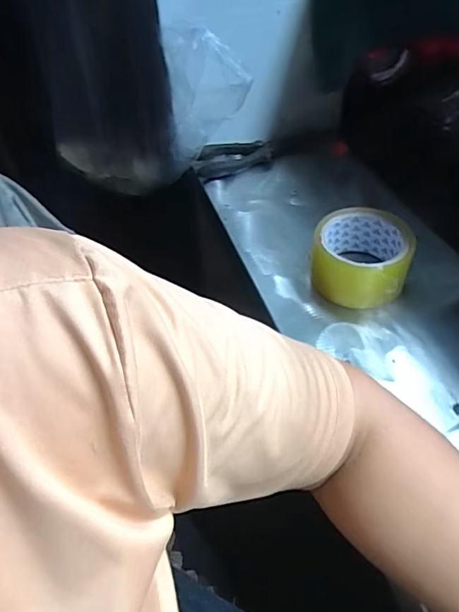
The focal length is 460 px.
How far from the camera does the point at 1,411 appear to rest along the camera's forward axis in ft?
0.534

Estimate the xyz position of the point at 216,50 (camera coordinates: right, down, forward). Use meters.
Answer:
(-0.014, -0.278, 0.497)

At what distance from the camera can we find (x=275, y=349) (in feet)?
0.912

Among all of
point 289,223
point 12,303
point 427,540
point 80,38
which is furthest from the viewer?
point 80,38

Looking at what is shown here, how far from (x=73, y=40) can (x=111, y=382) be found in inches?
27.80

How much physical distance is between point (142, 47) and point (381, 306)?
43.8 centimetres

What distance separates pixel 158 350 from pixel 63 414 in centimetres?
4.7

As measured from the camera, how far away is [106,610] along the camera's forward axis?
184 mm

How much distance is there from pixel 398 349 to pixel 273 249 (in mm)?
181

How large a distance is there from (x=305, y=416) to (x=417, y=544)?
10.6 cm

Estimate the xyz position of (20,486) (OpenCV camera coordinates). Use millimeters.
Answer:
(-74, 64, 163)

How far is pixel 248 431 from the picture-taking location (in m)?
0.249

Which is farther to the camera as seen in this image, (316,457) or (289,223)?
(289,223)

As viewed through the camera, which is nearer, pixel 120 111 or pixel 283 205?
pixel 283 205

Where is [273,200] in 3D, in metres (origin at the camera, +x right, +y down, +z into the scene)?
(0.059, -0.141, 0.610)

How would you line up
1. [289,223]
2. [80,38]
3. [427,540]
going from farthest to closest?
[80,38]
[289,223]
[427,540]

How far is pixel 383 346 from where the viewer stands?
1.476 feet

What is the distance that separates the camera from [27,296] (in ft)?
0.569

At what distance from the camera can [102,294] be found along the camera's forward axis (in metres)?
0.189

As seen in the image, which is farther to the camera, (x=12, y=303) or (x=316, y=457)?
(x=316, y=457)

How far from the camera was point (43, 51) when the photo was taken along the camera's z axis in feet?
2.628

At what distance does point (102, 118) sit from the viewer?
29.45 inches

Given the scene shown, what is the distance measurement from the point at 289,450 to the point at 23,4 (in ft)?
2.795
